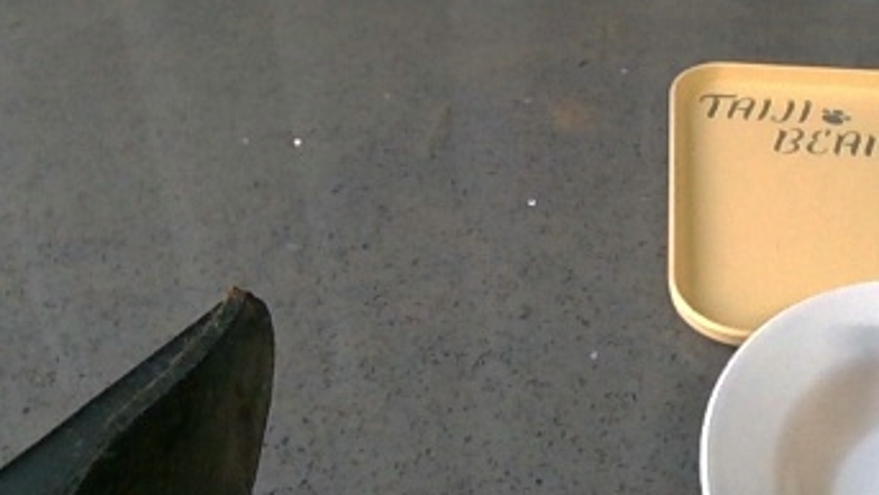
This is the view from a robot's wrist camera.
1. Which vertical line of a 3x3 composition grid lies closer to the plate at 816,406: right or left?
right
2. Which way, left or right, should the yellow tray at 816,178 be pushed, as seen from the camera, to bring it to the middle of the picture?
left
